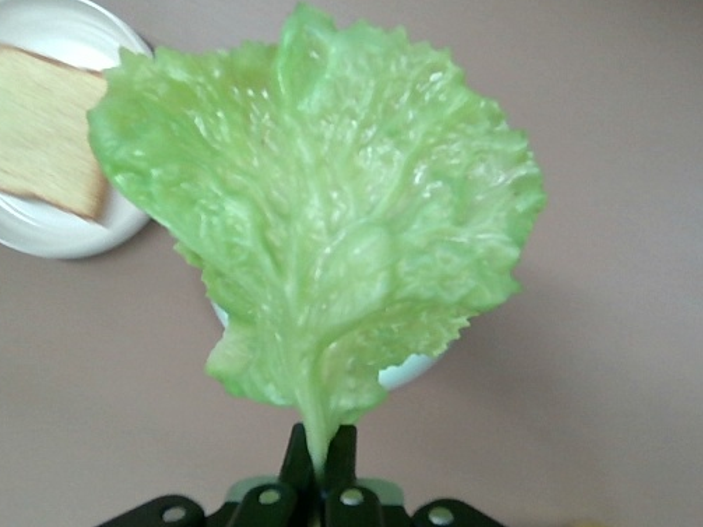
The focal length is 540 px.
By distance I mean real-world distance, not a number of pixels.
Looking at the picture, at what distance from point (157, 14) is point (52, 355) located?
0.299 m

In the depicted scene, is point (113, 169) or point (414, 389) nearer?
point (113, 169)

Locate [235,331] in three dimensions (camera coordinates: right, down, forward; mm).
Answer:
(-32, 19, 149)

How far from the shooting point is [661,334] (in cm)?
43.4

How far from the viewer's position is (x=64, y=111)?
1.321 ft

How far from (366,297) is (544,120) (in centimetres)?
33.6

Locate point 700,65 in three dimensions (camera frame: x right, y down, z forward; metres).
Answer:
(0.266, -0.151, 0.402)

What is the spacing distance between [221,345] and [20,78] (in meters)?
0.363

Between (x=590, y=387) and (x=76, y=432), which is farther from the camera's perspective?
(x=76, y=432)

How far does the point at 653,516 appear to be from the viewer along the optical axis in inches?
18.01

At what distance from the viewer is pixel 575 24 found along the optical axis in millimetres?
404

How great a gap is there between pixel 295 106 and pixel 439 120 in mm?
36

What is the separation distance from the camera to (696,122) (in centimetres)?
40.8

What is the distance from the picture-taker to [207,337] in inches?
18.16

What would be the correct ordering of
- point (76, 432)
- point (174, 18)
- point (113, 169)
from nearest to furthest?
point (113, 169)
point (174, 18)
point (76, 432)

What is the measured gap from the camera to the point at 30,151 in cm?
41.3

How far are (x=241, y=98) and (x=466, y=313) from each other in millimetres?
81

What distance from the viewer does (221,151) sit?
0.434ft

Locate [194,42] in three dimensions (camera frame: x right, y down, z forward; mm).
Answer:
(-122, -173, 423)

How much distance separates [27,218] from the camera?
439 mm

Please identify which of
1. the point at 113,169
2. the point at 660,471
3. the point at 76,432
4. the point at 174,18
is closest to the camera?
the point at 113,169

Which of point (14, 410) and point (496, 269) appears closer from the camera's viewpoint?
point (496, 269)

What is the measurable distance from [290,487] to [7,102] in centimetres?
41.1
